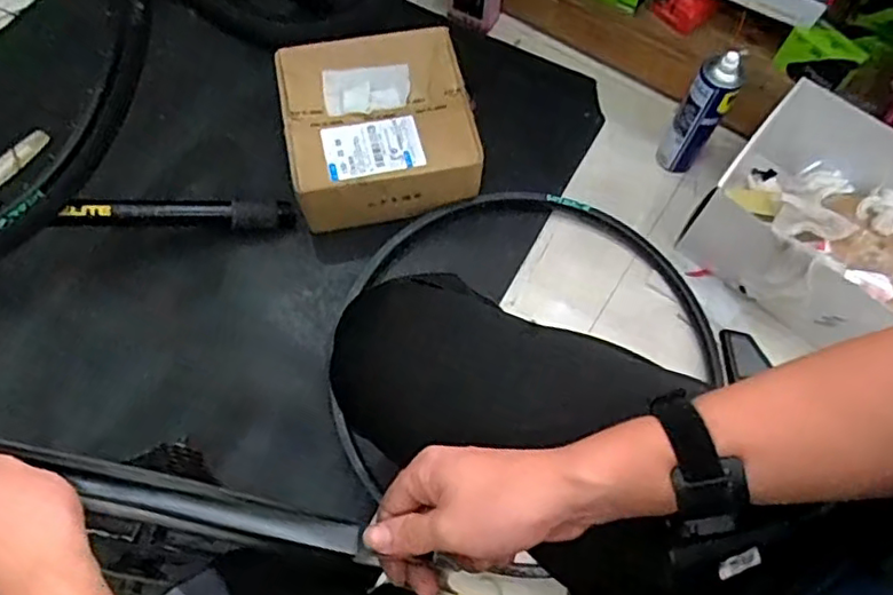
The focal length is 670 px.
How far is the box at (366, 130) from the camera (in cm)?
103.0
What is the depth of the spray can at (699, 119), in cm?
105.0
